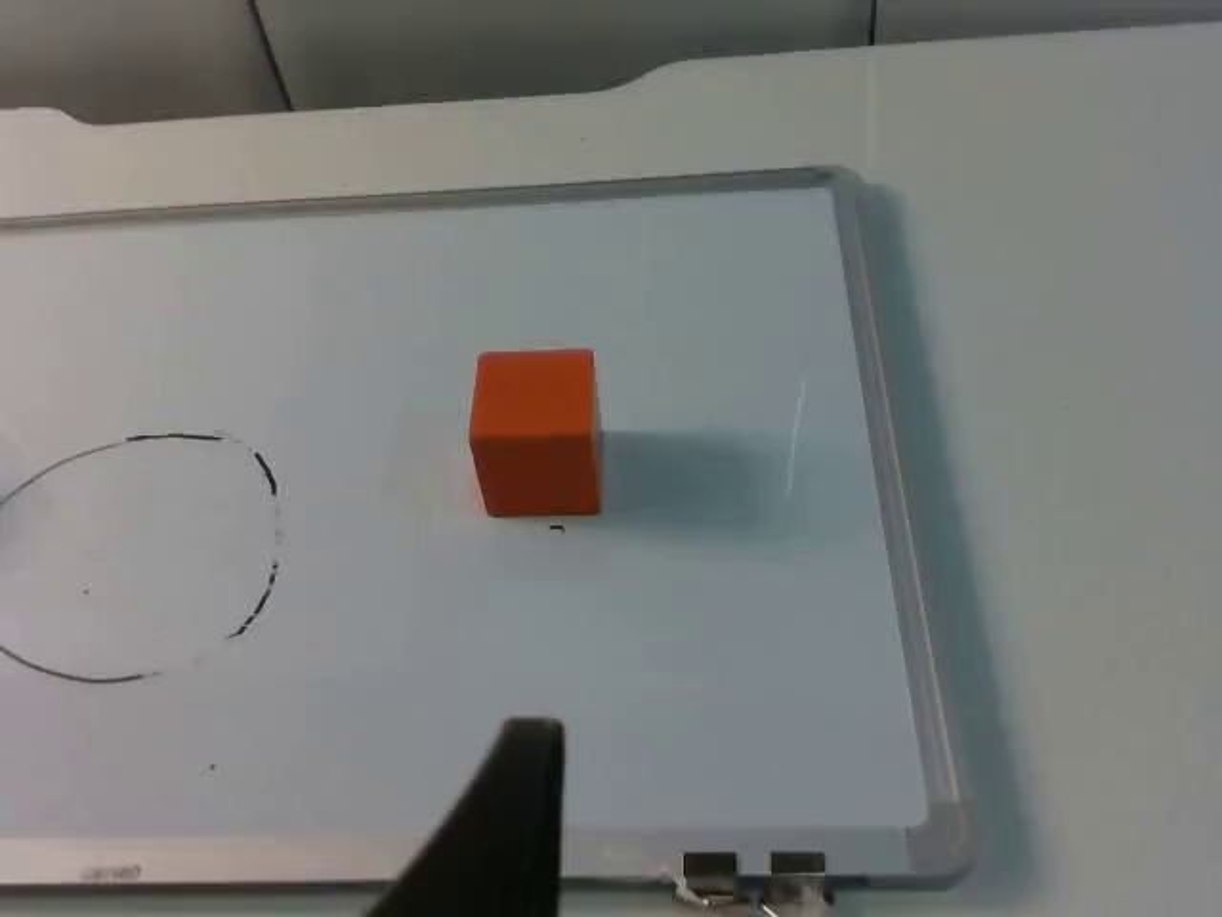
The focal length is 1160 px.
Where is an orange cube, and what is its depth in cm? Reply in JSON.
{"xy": [537, 396], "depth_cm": 46.1}
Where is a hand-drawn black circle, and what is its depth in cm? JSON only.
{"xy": [142, 543], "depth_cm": 50.3}
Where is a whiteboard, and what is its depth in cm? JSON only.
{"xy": [281, 602], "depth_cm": 47.6}
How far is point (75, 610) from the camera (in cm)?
48.3
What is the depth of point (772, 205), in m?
0.62
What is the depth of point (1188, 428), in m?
0.50
